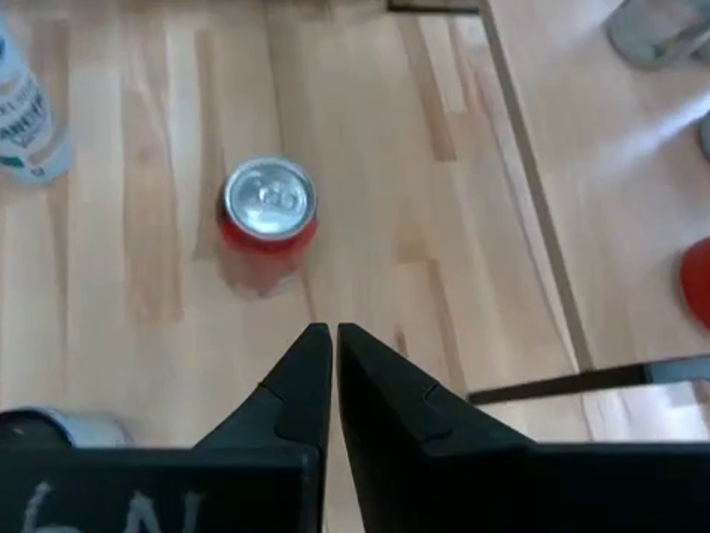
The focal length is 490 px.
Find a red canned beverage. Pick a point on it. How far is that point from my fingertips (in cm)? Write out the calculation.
Where the fingertips would meet: pixel (342, 346), depth: about 10.9 cm
Red canned beverage: pixel (266, 200), depth: about 28.5 cm
Forward = object depth - fingertip depth = 28.5 - 10.9 = 17.6 cm
Right of the fingertips: about -2.7 cm
Down from the fingertips: about -5.5 cm
Total distance = sqrt(forward^2 + right^2 + down^2) = sqrt(17.6^2 + (-2.7)^2 + (-5.5)^2) = 18.6 cm
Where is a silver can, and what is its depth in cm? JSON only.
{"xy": [658, 29], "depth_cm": 30.1}
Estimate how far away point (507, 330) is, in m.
0.412
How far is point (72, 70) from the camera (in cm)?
43.6
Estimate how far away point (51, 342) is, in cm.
36.1
